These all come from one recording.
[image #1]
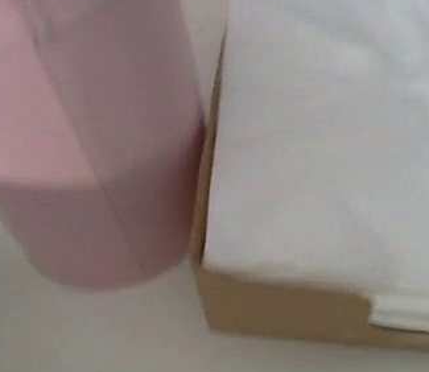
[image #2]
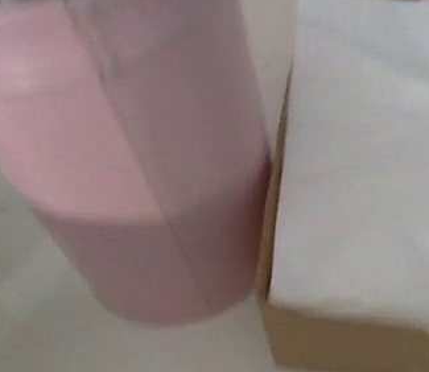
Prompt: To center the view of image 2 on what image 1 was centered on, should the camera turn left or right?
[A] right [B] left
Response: [A] right

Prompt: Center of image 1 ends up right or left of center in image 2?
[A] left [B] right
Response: [B] right

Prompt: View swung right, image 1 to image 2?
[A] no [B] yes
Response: [A] no

